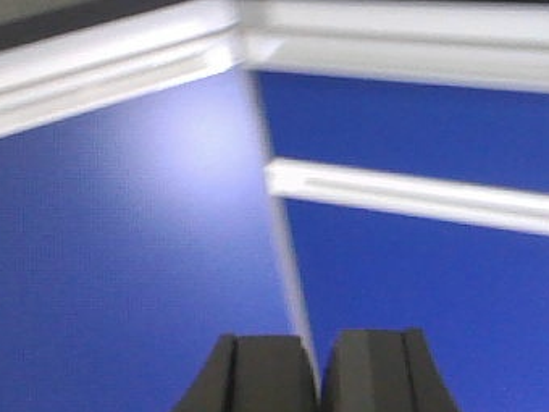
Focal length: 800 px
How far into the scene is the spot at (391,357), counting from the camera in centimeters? 10.8 cm.
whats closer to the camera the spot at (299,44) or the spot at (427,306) The spot at (299,44).
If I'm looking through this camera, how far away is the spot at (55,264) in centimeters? 75.6 cm.
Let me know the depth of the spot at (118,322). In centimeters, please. 81.5 cm.
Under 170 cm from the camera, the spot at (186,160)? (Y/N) Y.
